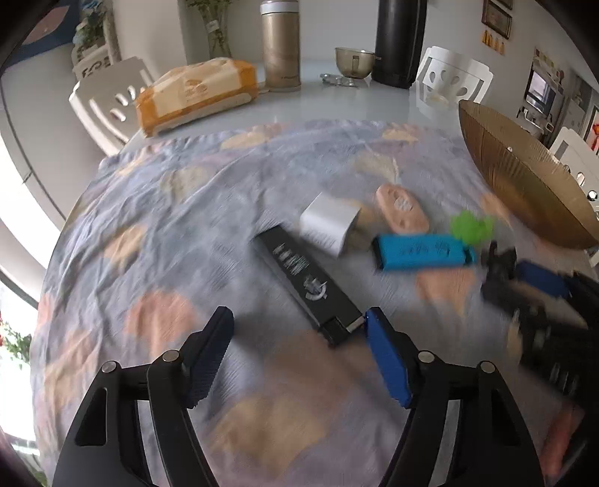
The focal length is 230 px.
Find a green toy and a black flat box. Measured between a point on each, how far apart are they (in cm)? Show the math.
Green toy: pixel (472, 227), depth ≈ 12.2 cm
Black flat box: pixel (305, 281), depth ≈ 12.6 cm
Difference in the image plane ≈ 11.8 cm
Depth difference = 12.6 − 12.2 = 0.4 cm
Distance = √(difference in the image plane² + depth difference²) = √(11.8² + 0.4²) = 11.8 cm
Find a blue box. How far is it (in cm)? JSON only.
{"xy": [421, 252], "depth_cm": 13.5}
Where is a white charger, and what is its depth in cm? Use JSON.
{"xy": [330, 223], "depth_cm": 13.1}
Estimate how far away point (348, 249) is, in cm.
15.0
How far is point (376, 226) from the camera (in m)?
0.161
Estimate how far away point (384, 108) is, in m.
0.320
